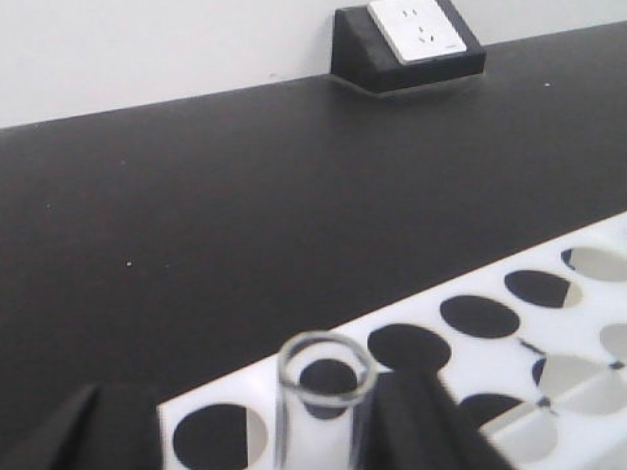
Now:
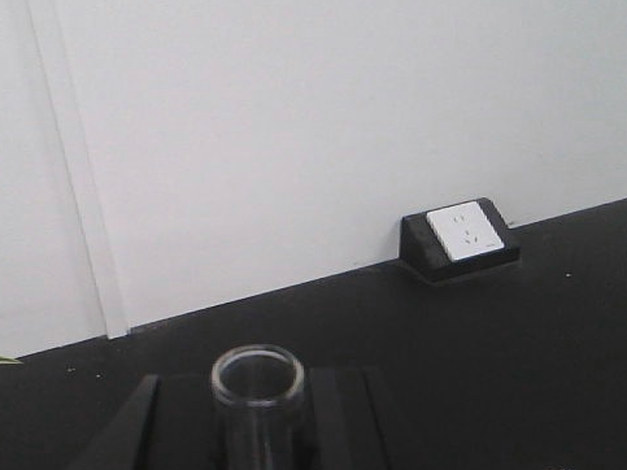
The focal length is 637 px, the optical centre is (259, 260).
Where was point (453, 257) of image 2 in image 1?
[403, 58]
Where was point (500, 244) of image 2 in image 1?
[462, 46]
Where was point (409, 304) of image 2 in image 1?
[346, 114]
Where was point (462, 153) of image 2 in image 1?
out of view
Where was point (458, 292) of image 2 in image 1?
[411, 102]
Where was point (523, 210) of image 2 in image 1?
[483, 27]
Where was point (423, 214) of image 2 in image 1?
[364, 6]
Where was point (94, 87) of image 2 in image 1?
out of view
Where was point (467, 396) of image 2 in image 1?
[439, 201]
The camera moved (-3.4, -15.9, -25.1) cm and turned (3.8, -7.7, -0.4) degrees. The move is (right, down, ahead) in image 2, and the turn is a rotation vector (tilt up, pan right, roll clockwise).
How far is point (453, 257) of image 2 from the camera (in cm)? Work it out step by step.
Match in image 1: (403, 58)
Lens distortion: small
Corrected for the turn = (403, 58) rotated by (-3.8, 7.7, 0.4) degrees = (494, 98)
Parallax in y = 98 − 257 = -159 px
Pixels from centre = 98 − 260 = -162 px
Depth = (focal length × move down − pixels from centre × move ahead) ÷ parallax = (637 × (-15.9) − (-162) × (-25.1)) ÷ (-159) = (-10128.3 − 4066.2) ÷ (-159) = -14194.5 ÷ (-159) = 89.3 cm
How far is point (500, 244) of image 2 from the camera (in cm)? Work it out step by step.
Match in image 1: (462, 46)
Lens distortion: small
Corrected for the turn = (462, 46) rotated by (-3.8, 7.7, 0.4) degrees = (557, 84)
Parallax in y = 84 − 244 = -160 px
Pixels from centre = 84 − 260 = -176 px
Depth = (focal length × move down − pixels from centre × move ahead) ÷ parallax = (637 × (-15.9) − (-176) × (-25.1)) ÷ (-160) = (-10128.3 − 4417.6) ÷ (-160) = -14545.9 ÷ (-160) = 90.9 cm
